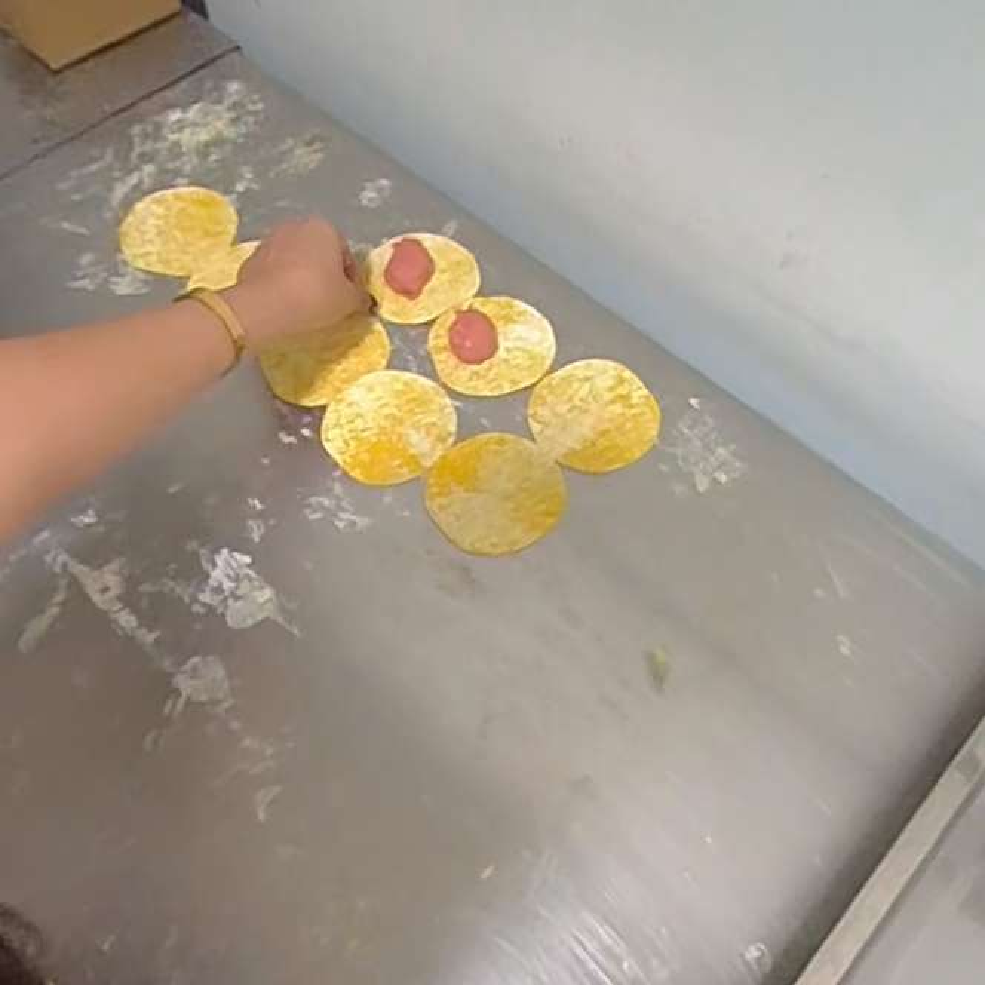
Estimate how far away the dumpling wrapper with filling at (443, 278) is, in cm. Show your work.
Edge pixels: (368, 279), (480, 279)
Real size ≈ 8.0 cm
Size in pixels = 480 - 368 = 112 px
Focal length ≈ 880 px
Depth = focal length × real size / size in pixels = 880 × 8.0 / 112 = 62.9 cm
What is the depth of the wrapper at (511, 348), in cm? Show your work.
Edge pixels: (426, 345), (557, 345)
Real size ≈ 8.9 cm
Size in pixels = 557 - 426 = 131 px
Depth = focal length × real size / size in pixels = 880 × 8.9 / 131 = 59.8 cm
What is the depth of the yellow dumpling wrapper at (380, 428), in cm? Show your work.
Edge pixels: (320, 428), (457, 428)
Real size ≈ 8.9 cm
Size in pixels = 457 - 320 = 137 px
Depth = focal length × real size / size in pixels = 880 × 8.9 / 137 = 57.2 cm
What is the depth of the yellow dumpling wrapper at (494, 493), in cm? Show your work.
Edge pixels: (423, 493), (565, 493)
Real size ≈ 9.0 cm
Size in pixels = 565 - 423 = 142 px
Depth = focal length × real size / size in pixels = 880 × 9.0 / 142 = 55.8 cm
